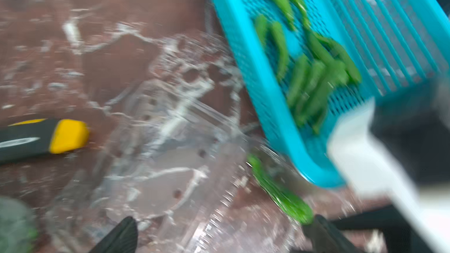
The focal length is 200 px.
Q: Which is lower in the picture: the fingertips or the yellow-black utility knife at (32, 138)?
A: The fingertips.
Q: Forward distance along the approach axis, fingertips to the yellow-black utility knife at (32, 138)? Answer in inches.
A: 3.8 in.
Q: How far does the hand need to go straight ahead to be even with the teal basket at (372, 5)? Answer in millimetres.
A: 262 mm.
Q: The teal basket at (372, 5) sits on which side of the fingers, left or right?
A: Right.
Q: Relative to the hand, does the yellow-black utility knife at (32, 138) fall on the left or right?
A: Left.
